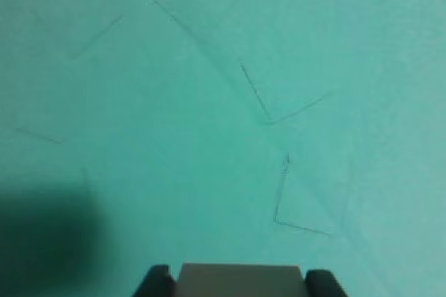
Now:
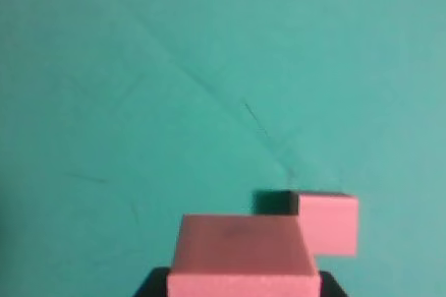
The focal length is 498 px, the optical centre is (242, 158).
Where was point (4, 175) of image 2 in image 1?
out of view
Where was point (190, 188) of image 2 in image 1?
[163, 158]
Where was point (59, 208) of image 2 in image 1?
[4, 166]
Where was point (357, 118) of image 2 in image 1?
[376, 91]
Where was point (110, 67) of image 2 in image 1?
[80, 4]
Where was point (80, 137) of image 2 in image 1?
[37, 85]
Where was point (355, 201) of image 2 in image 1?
moved
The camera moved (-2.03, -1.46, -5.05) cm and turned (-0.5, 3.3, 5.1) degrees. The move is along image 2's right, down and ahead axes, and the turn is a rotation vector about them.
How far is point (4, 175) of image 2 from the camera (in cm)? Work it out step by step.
Same point in image 1: out of view, so can't triangulate
Depth by eye ≈ 26.5 cm
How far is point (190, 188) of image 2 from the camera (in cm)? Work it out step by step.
Same point in image 1: (163, 158)
Lens distortion: small
With the camera's turn undone = (163, 158) rotated by (0.5, -3.3, -5.1) degrees = (133, 162)
Disparity in x = 133 - 190 = -57 px
Pixels from centre = 133 - 242 = -109 px
Depth = (focal length * move right - pixels from centre * move ahead) / disparity = (498 * (-2.03) - (-109) * (-5.05)) / (-57) = (-1010.94 - 550.45) / (-57) = -1561.39 / (-57) = 27.4 cm
